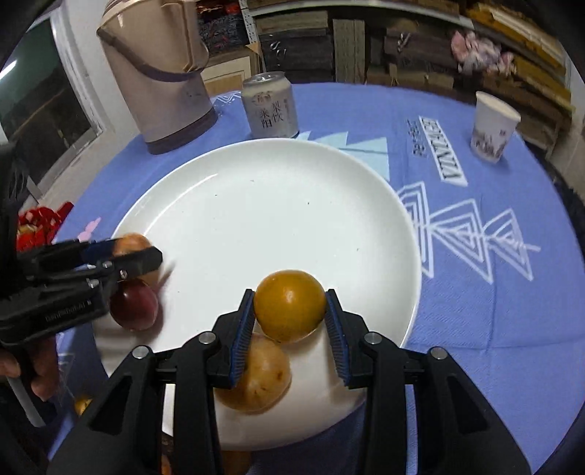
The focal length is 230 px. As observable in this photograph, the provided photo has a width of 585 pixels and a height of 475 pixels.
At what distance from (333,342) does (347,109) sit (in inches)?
13.88

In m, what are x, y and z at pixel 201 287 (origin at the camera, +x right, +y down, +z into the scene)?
(-0.069, 0.037, 0.163)

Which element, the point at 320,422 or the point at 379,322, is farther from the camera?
the point at 379,322

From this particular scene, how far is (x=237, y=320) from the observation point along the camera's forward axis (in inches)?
3.55

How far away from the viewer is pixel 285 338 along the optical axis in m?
0.101

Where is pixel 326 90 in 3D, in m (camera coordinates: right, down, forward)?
(0.075, -0.300, 0.374)

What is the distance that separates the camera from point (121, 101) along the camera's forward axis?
0.862 meters

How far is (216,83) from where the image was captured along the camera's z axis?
1034mm

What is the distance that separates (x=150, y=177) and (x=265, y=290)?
12.24 inches

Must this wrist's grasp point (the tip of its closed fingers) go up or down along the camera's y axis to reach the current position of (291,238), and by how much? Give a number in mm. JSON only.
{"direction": "up", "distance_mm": 38}

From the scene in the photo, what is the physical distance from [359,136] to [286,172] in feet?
0.420

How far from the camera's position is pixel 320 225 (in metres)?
0.176

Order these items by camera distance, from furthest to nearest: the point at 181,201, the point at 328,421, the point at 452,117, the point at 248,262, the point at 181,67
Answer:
the point at 452,117 > the point at 181,67 > the point at 181,201 > the point at 248,262 > the point at 328,421

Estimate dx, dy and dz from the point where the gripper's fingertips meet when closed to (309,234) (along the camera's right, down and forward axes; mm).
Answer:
(15, -41, 44)

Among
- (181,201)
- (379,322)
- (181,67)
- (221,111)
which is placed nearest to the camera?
(379,322)

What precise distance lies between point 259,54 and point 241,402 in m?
1.374

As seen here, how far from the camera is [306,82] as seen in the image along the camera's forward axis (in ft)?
3.400

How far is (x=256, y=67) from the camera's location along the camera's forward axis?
0.948 metres

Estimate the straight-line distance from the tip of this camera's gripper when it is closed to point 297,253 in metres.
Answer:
0.046

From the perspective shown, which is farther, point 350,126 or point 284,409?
point 350,126

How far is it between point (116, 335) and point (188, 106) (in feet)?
1.172

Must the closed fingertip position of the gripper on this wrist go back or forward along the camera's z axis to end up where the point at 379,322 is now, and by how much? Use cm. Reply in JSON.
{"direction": "back", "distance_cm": 1.8}

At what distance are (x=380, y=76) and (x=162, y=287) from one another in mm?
1261

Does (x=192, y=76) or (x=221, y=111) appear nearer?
(x=192, y=76)

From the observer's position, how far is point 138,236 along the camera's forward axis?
0.162 metres

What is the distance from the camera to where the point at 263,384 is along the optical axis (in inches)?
3.48

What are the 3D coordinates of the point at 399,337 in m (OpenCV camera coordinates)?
(0.054, 0.048, 0.094)
